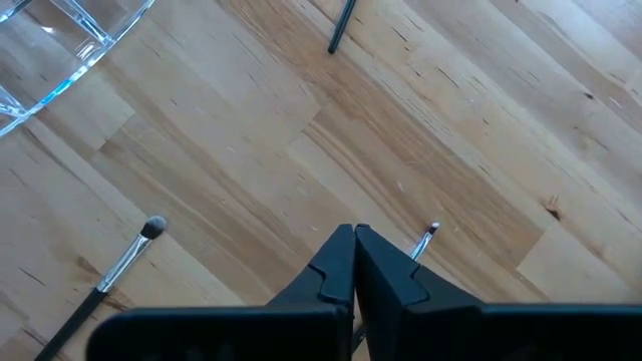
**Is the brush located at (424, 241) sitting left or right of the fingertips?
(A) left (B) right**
(B)

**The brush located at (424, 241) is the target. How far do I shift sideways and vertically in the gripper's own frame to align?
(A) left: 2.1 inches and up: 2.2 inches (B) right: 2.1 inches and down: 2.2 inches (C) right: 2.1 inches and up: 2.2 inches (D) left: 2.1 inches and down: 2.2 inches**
(B)

